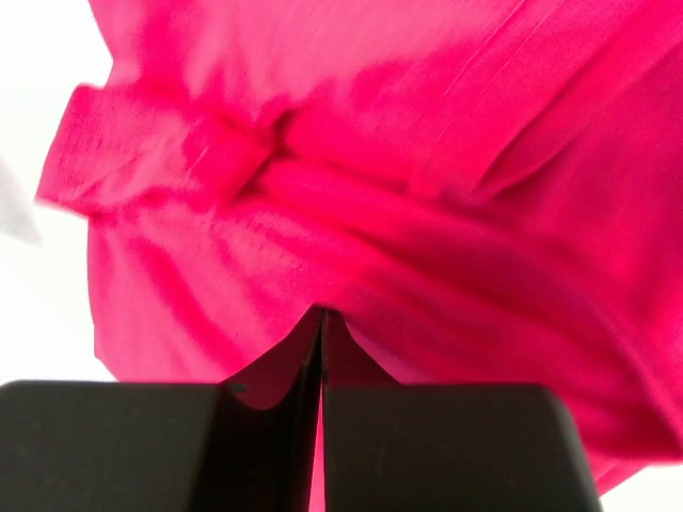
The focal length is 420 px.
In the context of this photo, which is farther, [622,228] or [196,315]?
[196,315]

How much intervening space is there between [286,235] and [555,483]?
114 millimetres

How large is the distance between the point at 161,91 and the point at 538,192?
0.123 metres

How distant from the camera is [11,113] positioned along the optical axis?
18.6 centimetres

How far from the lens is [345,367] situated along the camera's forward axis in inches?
3.42

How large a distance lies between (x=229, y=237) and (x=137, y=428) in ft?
0.385

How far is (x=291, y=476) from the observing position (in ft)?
0.207

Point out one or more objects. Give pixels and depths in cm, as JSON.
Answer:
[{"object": "magenta-pink t-shirt", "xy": [427, 159], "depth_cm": 11.3}]

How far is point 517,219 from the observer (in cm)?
11.4

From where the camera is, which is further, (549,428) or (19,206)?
(19,206)

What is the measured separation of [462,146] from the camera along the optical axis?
108 millimetres

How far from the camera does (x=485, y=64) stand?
102 millimetres

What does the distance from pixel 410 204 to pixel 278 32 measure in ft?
0.202

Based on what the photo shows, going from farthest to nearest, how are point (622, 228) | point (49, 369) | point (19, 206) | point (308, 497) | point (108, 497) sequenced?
point (49, 369) > point (19, 206) > point (622, 228) > point (308, 497) > point (108, 497)

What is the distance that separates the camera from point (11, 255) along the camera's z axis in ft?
0.784

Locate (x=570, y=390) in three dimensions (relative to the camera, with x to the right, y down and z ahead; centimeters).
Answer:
(7.0, 3.9, 12.6)

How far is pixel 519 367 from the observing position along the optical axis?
12.9 centimetres

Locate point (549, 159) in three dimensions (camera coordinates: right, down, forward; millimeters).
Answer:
(52, -26, 105)
